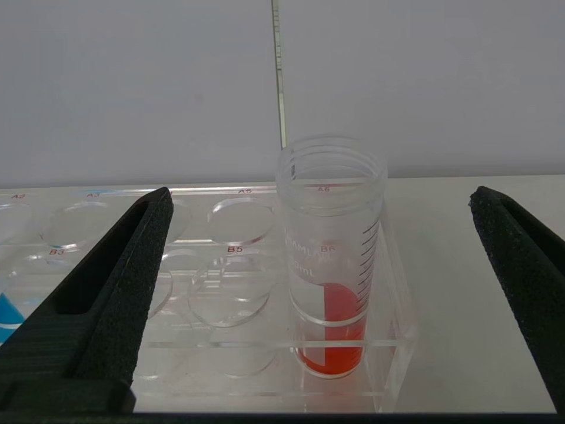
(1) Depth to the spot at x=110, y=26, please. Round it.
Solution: around 24cm
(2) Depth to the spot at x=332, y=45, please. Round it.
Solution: around 25cm
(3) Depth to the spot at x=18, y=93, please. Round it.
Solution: around 27cm
